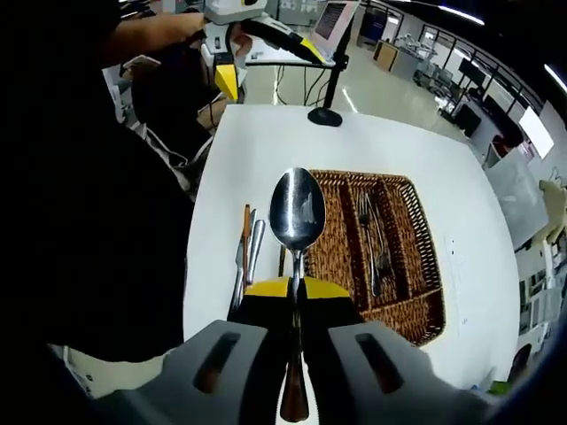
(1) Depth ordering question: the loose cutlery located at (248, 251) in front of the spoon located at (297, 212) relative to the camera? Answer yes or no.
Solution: No
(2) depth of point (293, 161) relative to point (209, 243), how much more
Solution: Something like 120 millimeters.
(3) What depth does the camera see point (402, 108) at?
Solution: It's roughly 2442 millimeters from the lens.
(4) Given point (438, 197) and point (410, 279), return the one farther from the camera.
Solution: That's point (438, 197).
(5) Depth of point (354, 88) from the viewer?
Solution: About 2527 millimeters from the camera.
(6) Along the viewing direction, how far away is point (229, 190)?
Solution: I'd say 358 millimeters.
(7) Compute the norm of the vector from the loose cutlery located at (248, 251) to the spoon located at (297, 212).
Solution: Straight line: 198 millimeters.
